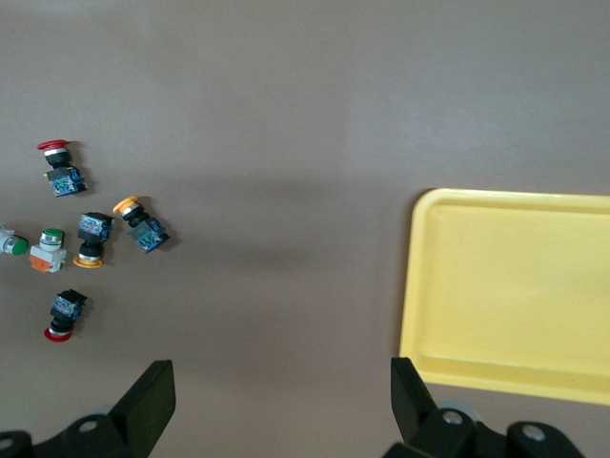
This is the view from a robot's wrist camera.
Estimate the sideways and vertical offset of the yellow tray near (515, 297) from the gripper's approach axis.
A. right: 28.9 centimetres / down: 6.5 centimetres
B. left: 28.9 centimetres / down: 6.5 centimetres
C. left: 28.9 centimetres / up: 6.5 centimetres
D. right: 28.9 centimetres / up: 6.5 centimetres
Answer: A
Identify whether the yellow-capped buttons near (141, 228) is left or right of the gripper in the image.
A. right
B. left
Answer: B
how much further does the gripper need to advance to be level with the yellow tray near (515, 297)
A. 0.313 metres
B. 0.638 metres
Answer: A
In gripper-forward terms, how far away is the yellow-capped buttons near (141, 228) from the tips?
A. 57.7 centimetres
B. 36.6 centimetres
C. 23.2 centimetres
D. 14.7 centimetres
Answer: B
